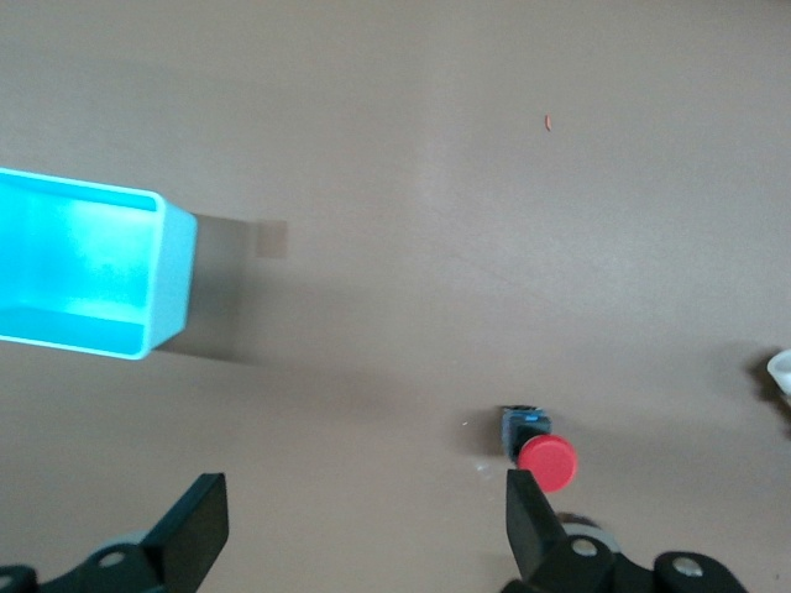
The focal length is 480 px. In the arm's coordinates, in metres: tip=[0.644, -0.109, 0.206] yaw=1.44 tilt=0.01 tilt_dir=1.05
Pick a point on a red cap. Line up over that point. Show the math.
Red cap: pixel (548, 456)
Spot straight below the gripper: (384, 356)
Error right in the picture ~ 0.106 m
Error up in the picture ~ -0.052 m
Picture right, in the arm's axes = (cos(yaw), sin(yaw)) = (cos(1.44), sin(1.44)) = (0.130, 0.991)
Picture up, in the arm's axes = (-sin(yaw), cos(yaw)) = (-0.991, 0.130)
Move = error right * picture right + error up * picture up = 0.106 * (0.130, 0.991) + (-0.052) * (-0.991, 0.130) = (0.065, 0.098) m
Target = tip + move = (0.644, -0.109) + (0.065, 0.098) = (0.709, -0.011) m
Length of the move = sqrt(0.065**2 + 0.098**2) = 0.118 m
Lined up before the move (within 0.02 m)? 0.118 >= 0.02, so no
